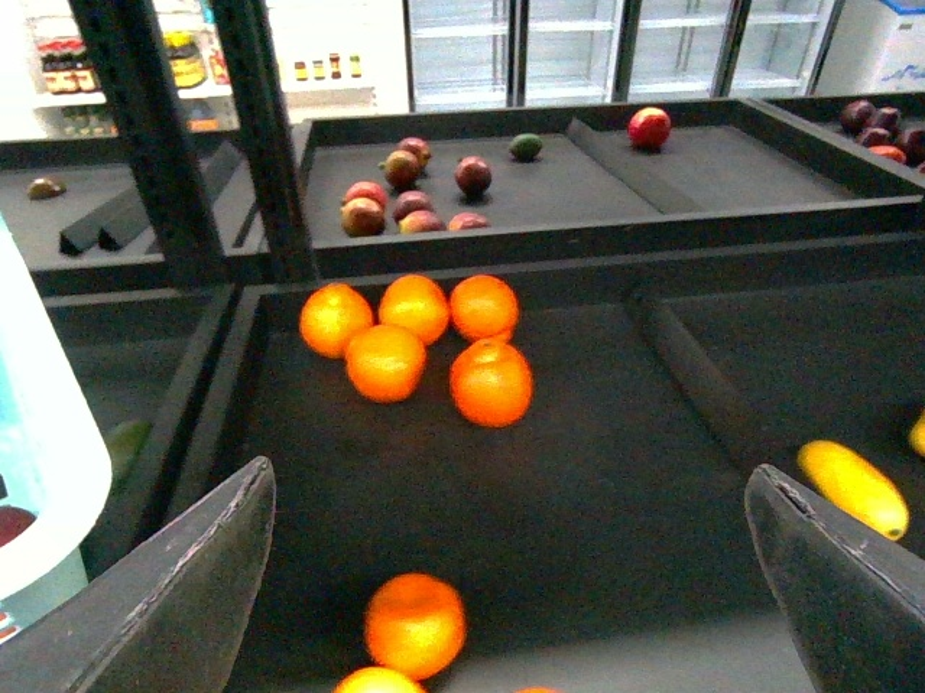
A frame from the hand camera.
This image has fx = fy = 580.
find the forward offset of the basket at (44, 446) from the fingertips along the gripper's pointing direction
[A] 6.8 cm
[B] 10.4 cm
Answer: B
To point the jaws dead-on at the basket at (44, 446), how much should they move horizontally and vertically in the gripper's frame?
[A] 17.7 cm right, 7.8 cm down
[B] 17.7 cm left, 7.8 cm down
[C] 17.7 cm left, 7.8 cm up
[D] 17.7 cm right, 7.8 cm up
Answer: B
